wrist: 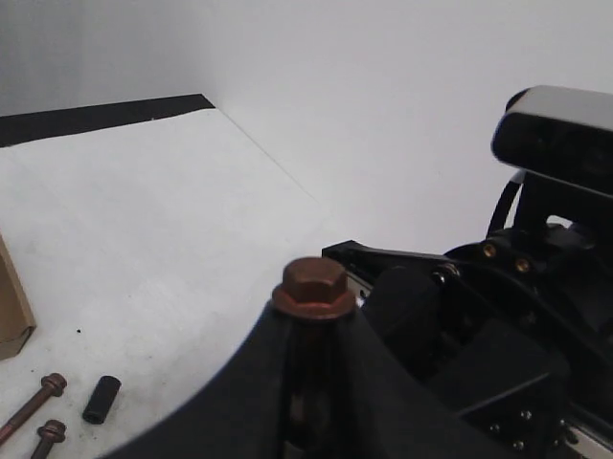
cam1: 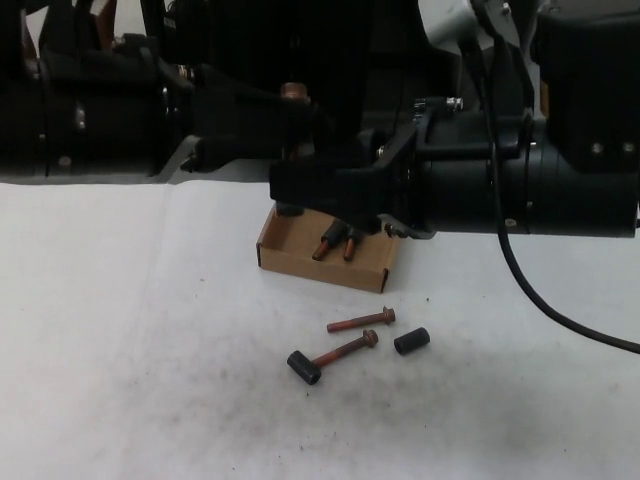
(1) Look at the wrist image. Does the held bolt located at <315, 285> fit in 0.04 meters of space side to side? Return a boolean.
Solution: True
